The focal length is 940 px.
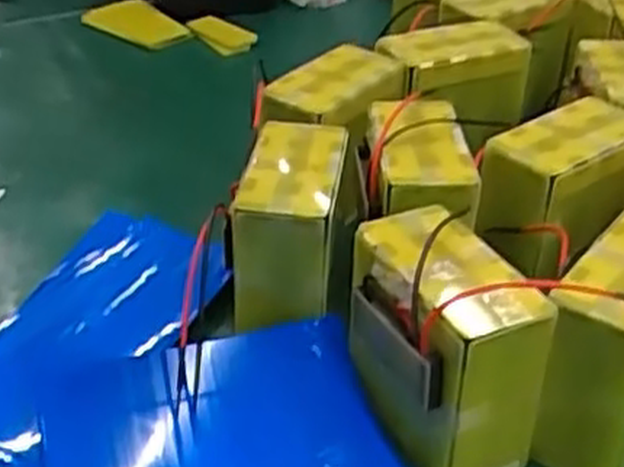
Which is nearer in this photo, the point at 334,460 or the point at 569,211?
the point at 334,460

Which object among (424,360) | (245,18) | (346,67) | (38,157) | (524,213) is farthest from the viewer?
(245,18)

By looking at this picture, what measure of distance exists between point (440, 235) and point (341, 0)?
836mm

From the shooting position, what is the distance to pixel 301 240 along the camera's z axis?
68.8cm

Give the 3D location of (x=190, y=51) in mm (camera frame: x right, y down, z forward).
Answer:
(-159, -239, 1228)

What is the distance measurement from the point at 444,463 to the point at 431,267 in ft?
0.434

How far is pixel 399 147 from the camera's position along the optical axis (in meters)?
0.770

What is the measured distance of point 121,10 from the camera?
4.359 feet

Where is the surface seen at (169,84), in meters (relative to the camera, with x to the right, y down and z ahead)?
(-0.185, -0.193, 1.214)

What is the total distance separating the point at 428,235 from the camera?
2.140ft

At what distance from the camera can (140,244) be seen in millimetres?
922

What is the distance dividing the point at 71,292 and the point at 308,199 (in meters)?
0.239

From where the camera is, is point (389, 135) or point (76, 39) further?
point (76, 39)

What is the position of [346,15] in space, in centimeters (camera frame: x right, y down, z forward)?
(5.0, -32.2, 138.9)

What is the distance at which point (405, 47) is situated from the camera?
0.926m

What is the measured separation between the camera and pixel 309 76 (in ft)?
2.834

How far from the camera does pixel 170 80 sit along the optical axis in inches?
47.86

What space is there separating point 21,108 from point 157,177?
198mm

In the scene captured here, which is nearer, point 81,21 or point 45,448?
point 45,448

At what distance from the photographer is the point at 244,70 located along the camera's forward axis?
120.8 centimetres

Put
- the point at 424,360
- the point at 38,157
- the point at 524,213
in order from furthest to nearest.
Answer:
the point at 38,157
the point at 524,213
the point at 424,360

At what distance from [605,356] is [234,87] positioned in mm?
725

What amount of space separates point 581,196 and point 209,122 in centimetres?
54.6
